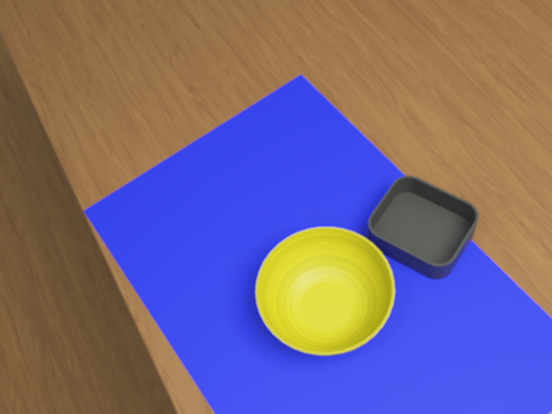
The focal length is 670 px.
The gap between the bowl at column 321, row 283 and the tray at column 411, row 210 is 2 cm.
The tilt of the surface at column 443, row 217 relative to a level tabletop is 0 deg.
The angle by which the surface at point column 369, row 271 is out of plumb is 36 deg.
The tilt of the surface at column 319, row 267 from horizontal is 38 deg.
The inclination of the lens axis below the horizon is 59 deg.
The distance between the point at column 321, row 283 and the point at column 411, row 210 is 15 cm.
